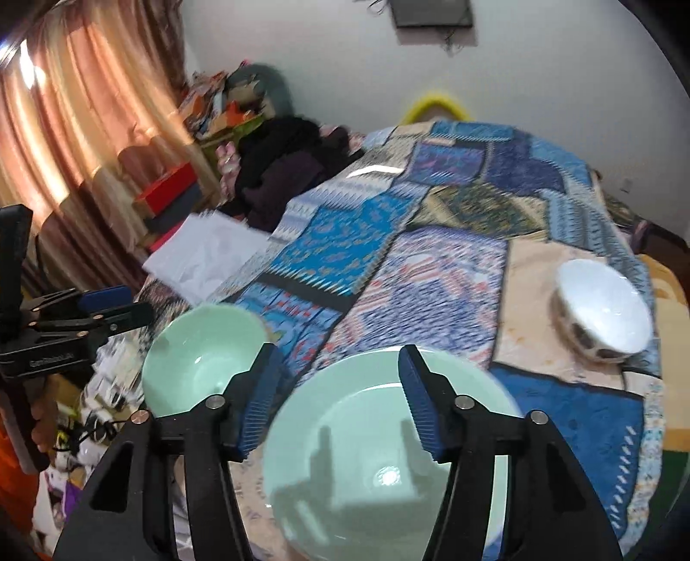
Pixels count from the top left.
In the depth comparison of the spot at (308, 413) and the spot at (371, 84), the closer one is the spot at (308, 413).
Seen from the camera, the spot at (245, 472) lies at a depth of 18.4cm.
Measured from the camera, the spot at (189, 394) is 24.8cm away.
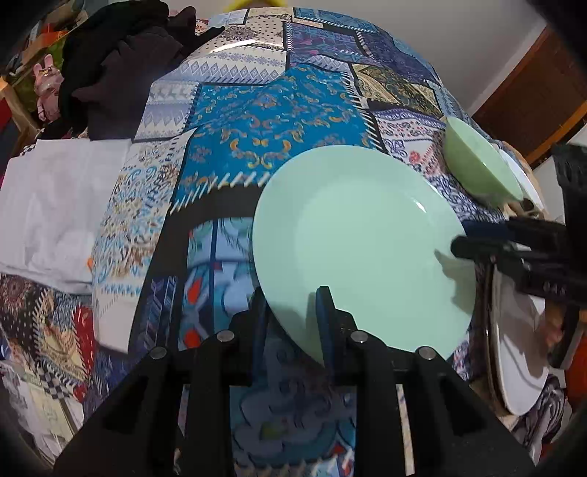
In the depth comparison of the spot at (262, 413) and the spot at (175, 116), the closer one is the spot at (262, 413).
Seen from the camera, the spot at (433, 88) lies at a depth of 37.3cm.
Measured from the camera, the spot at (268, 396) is 10.0cm away.
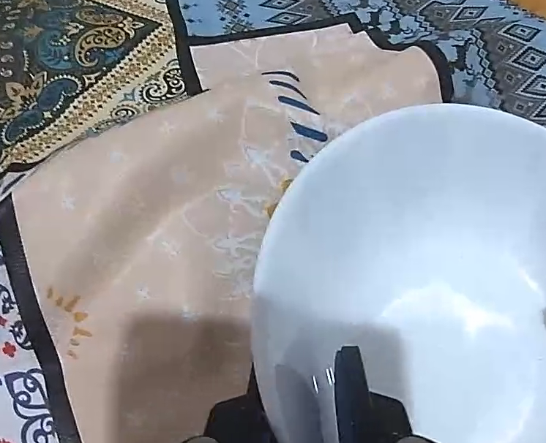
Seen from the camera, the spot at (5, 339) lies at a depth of 12.2cm.
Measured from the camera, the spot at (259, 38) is 23.2cm away.
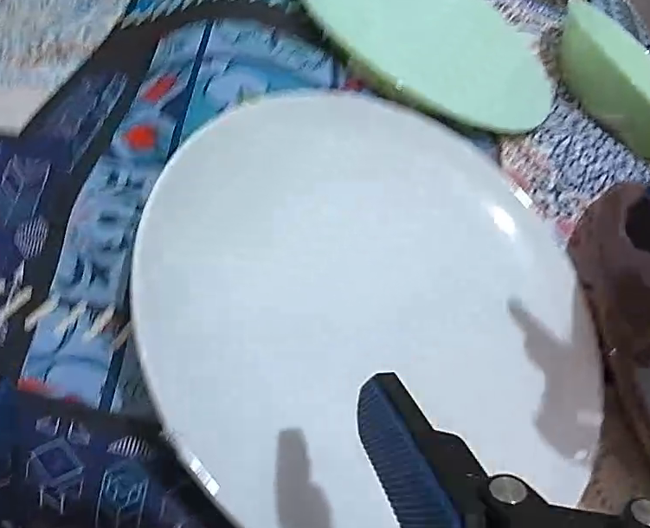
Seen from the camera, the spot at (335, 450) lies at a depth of 15.3cm.
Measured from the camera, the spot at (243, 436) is 13.8cm away.
